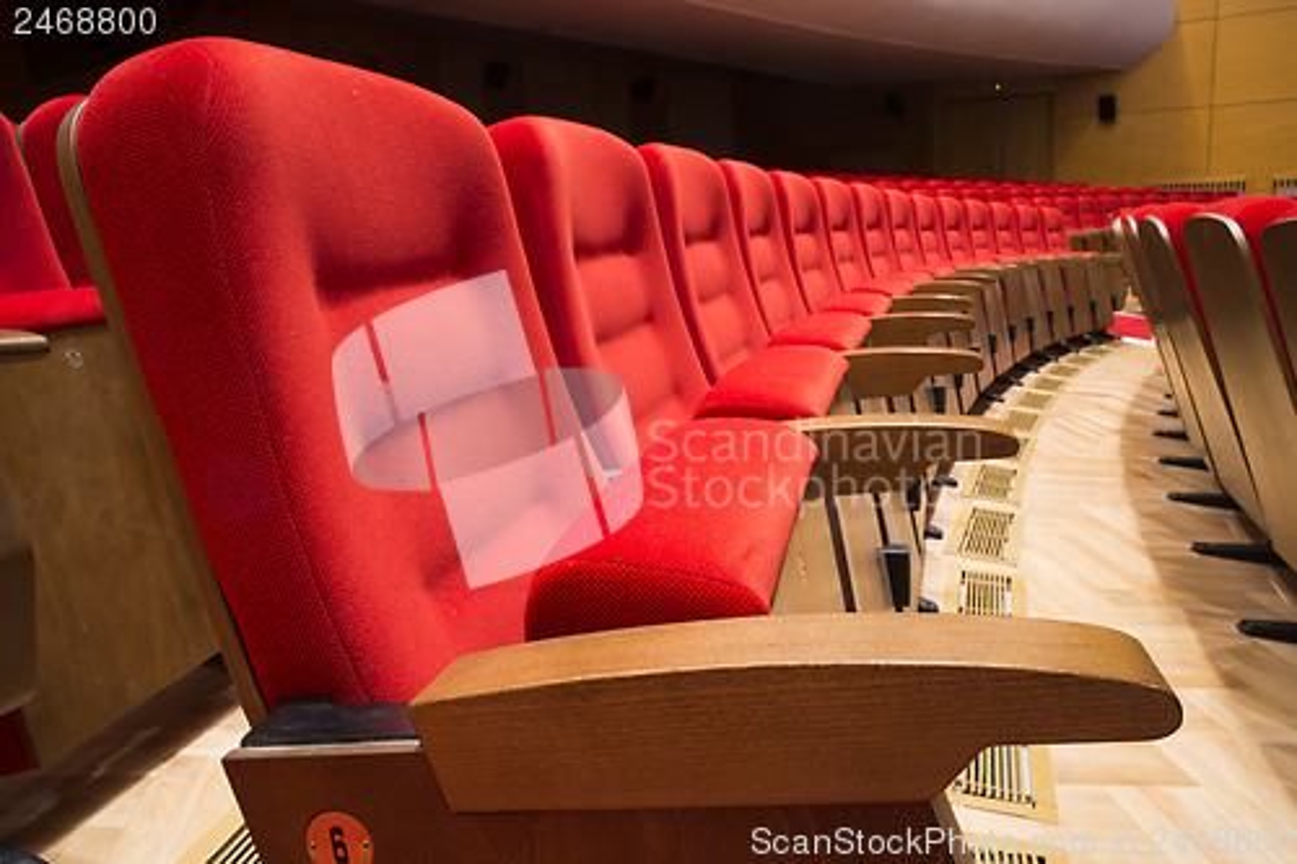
**Camera distance of the red seat backrest at 315,346? Tell me briefly.**
Roughly 1.17m.

**Camera distance of the red seat cushion at 683,546? Tell me briefly.**
Roughly 1.25m.

**Camera distance of the surface at 577,618? Tell me briefly.**
Roughly 1.25m.

**Camera distance of the red theater seat at 634,286? Tell me briefly.**
Roughly 2.27m.

**Camera distance of the surface at 307,131? Tell me briefly.**
Roughly 1.20m.

**Camera distance of the surface at 307,712? Tell me briefly.**
Roughly 1.15m.

